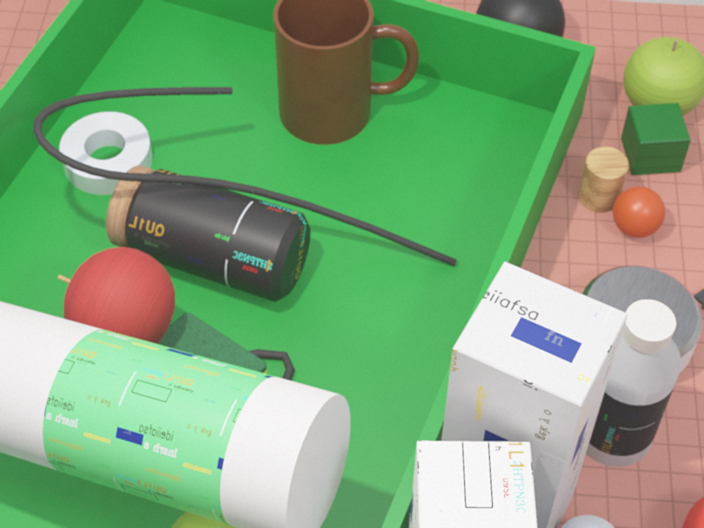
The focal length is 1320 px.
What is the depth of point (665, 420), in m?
0.904
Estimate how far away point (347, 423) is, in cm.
77.4
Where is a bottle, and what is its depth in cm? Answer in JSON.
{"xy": [636, 386], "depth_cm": 80.6}
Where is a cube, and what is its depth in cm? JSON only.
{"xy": [655, 138], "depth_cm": 100.6}
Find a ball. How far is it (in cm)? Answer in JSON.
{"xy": [639, 212], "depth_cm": 97.0}
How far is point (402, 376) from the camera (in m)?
0.920
